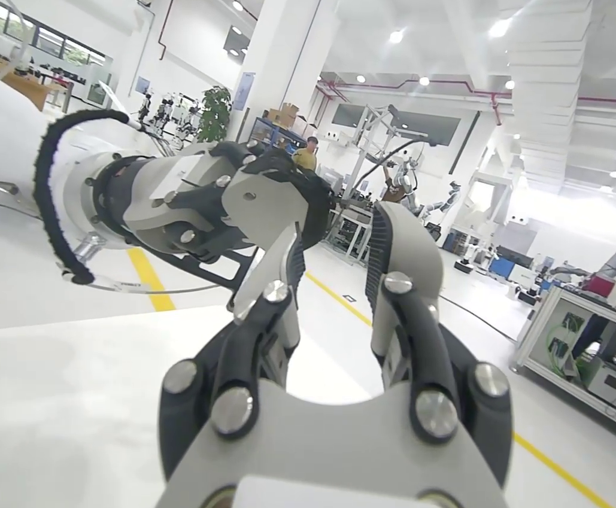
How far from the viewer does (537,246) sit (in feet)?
18.195

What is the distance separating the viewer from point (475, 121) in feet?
18.447

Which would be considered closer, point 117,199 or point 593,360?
point 117,199

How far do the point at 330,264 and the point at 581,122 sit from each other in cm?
557.4

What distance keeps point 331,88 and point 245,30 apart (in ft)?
8.671

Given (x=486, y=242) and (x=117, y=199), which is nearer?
(x=117, y=199)

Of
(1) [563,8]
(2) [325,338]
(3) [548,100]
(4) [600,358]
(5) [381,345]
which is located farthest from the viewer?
(3) [548,100]

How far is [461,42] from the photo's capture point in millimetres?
3992

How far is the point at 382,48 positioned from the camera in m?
5.367

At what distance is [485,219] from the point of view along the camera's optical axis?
231.52 inches

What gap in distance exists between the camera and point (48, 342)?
378 millimetres

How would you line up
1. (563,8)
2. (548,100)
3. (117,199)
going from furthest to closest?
(548,100)
(563,8)
(117,199)

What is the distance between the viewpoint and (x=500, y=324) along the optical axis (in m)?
3.674

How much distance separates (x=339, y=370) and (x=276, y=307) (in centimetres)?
50.6

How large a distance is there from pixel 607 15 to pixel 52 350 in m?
5.936

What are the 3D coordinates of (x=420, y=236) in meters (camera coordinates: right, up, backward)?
(0.042, 0.007, -0.094)

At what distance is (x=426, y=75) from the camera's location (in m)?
5.358

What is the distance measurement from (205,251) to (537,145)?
7.438m

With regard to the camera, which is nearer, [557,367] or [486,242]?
[557,367]

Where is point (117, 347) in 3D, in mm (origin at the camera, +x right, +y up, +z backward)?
(-251, -120, -408)

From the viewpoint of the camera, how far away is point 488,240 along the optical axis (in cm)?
588.8

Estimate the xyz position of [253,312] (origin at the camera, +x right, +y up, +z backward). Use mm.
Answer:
(-16, -17, -85)

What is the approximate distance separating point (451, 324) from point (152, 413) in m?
3.325
